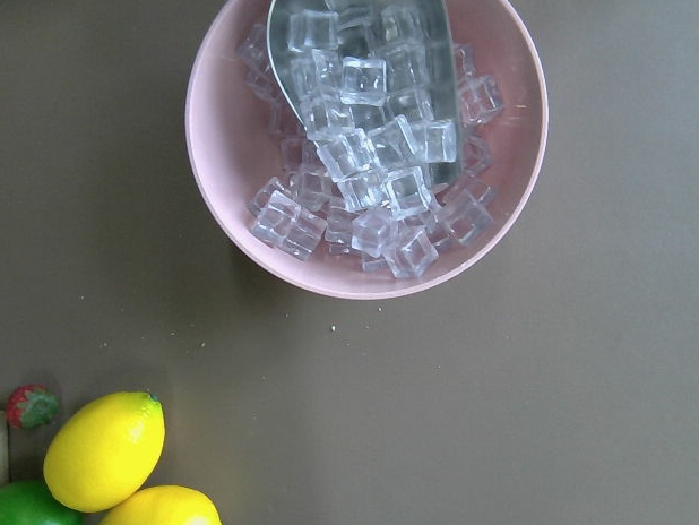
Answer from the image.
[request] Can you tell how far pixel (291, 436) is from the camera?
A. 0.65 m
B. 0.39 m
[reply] B.
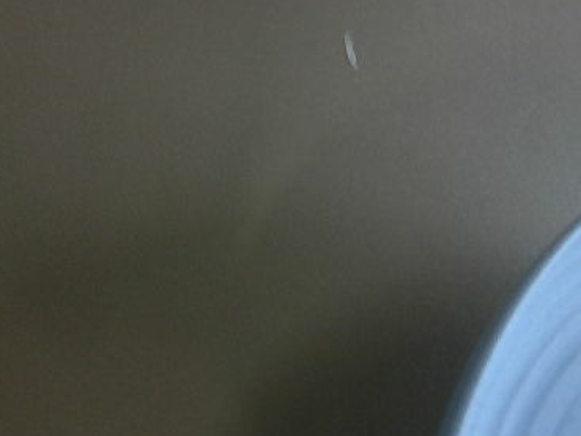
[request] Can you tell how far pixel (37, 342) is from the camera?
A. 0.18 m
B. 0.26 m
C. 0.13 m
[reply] A.
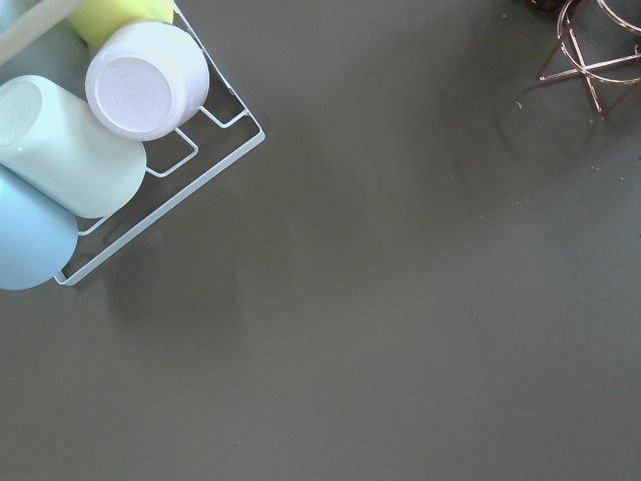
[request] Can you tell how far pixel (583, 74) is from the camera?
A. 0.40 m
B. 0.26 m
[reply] A.
